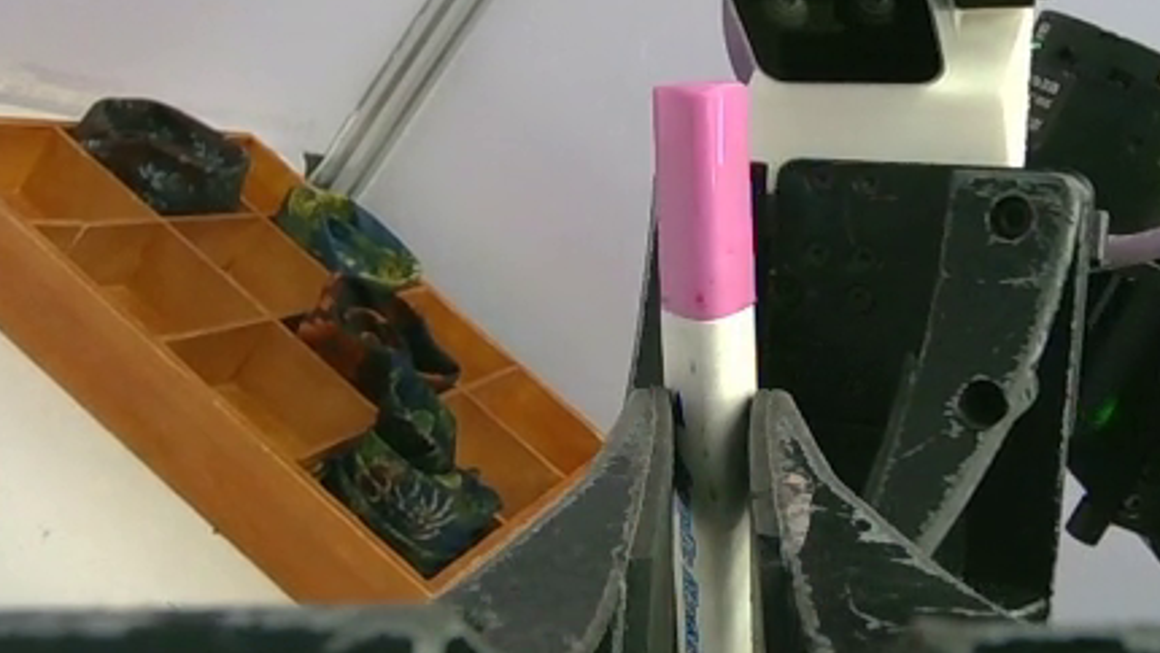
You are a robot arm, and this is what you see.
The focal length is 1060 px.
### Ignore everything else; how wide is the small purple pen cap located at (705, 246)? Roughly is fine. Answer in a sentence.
The true width of the small purple pen cap located at (705, 246) is 12 mm.

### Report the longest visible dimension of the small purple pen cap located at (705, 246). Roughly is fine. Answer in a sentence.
Tip to tip, the small purple pen cap located at (705, 246) measures about 30 mm.

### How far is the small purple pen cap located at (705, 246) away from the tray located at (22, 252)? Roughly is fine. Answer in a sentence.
The direct distance between the small purple pen cap located at (705, 246) and the tray located at (22, 252) works out to 472 mm.

